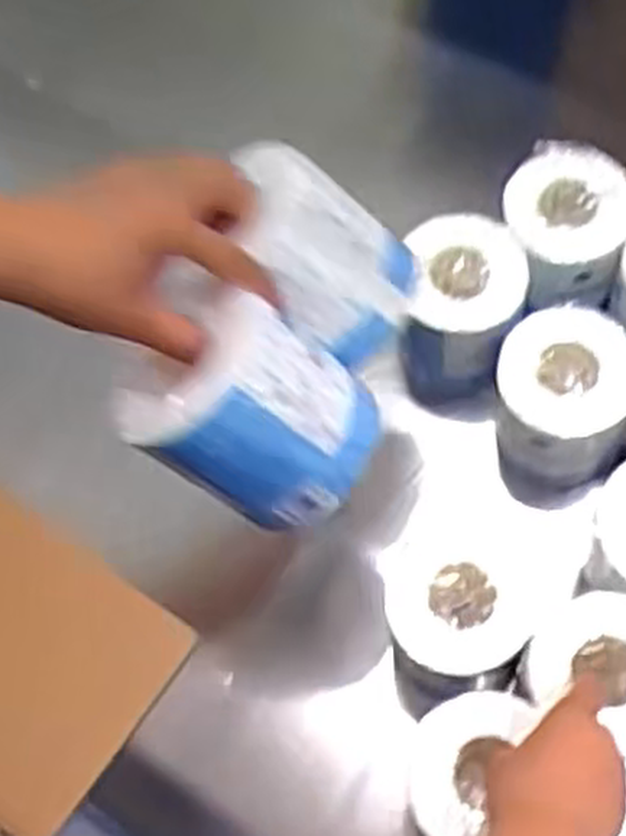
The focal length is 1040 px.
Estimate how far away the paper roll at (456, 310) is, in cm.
79.4
